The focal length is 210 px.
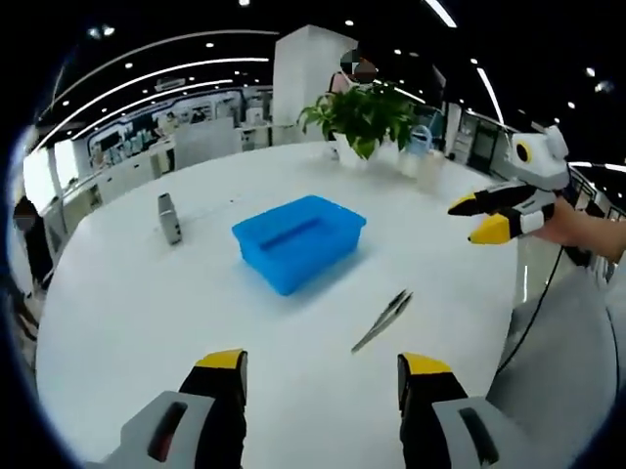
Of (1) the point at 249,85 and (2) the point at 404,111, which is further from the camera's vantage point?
(1) the point at 249,85

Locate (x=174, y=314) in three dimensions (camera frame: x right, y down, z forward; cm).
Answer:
(-19.8, 7.9, 21.0)

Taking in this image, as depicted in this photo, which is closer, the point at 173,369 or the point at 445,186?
the point at 173,369

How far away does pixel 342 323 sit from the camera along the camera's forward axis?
0.230m

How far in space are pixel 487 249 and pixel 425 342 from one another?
0.328 m

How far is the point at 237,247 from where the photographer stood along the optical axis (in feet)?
1.054

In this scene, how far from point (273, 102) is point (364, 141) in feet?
10.967

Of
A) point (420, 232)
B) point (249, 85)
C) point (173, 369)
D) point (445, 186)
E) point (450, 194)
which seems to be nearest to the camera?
point (173, 369)

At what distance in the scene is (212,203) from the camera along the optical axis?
441 millimetres

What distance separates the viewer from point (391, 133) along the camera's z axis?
546 millimetres

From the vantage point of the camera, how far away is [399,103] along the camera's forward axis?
50.6 centimetres

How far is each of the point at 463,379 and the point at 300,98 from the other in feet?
10.833

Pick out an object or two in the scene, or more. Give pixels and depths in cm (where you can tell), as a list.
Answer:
- blue container [298,237]: 34.8 cm
- white bench [147,322]
- tweezers [383,320]: 23.5 cm

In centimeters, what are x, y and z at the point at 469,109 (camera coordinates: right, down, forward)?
(410.3, -410.3, 368.4)

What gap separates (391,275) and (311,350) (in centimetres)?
16.4

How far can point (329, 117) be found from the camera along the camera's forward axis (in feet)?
1.826

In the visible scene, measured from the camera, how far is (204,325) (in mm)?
207

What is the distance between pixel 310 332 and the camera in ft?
0.716
